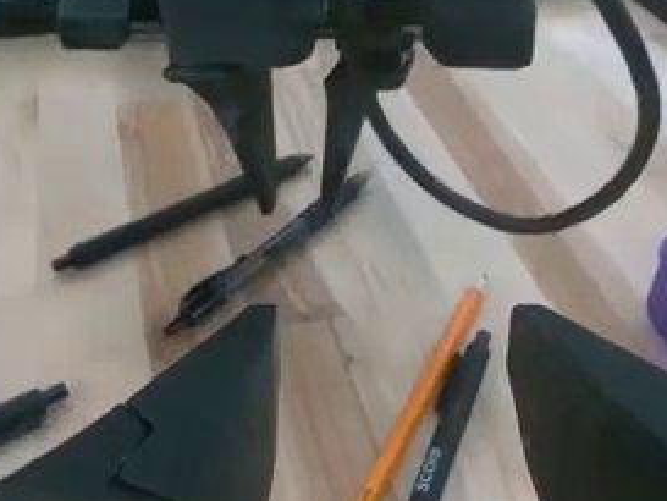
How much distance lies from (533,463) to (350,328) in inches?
9.48

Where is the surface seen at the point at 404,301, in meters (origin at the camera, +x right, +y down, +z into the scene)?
(0.031, 0.022, 0.353)

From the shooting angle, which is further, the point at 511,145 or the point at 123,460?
the point at 511,145

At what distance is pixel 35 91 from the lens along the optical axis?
1.528ft

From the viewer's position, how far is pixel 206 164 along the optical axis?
42.0 cm

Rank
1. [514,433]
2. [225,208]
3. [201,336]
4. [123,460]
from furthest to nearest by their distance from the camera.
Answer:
1. [225,208]
2. [201,336]
3. [514,433]
4. [123,460]

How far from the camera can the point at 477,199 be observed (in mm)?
411

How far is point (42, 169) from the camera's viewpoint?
16.08 inches

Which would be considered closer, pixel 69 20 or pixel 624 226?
pixel 69 20

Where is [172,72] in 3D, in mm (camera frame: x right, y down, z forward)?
(-62, -68, 299)

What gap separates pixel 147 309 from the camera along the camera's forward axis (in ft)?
1.116

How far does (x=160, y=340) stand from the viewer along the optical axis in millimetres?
328

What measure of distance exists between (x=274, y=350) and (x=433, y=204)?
1.015ft

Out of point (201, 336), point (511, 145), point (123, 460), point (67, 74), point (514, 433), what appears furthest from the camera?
point (67, 74)

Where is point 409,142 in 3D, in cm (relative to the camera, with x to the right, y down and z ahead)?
(4.2, -6.1, 44.7)

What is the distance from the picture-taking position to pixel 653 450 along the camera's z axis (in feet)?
0.232

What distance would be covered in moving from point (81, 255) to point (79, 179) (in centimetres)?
6.7

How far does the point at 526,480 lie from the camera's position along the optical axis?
28.9 centimetres

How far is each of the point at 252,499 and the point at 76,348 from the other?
0.254 metres

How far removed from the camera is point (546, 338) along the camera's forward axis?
9.4 centimetres

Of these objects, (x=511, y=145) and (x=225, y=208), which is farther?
(x=511, y=145)

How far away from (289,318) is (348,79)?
0.105 metres
